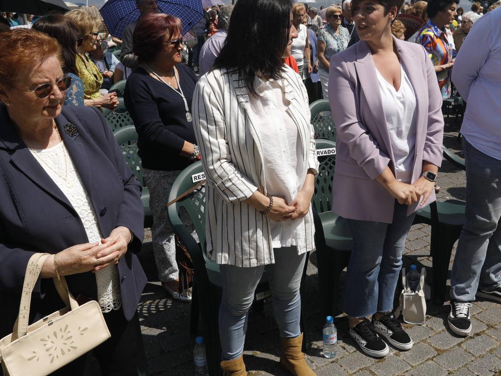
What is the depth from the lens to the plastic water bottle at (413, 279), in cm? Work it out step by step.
Opposite edges: (413, 263), (413, 292)
Actual size across the view ≈ 17.8 cm
Size in the image = 292 - 263 = 29 px
Focal length ≈ 520 px
Distance from the camera = focal length * actual size / size in the image = 520 * 17.8 / 29 = 319.2 cm
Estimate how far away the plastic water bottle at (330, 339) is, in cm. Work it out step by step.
Opposite edges: (330, 315), (329, 358)
Actual size across the view ≈ 25.3 cm
Size in the image = sqrt((330 - 329)^2 + (358 - 315)^2) = 43 px
Distance from the camera = focal length * actual size / size in the image = 520 * 25.3 / 43 = 306.0 cm
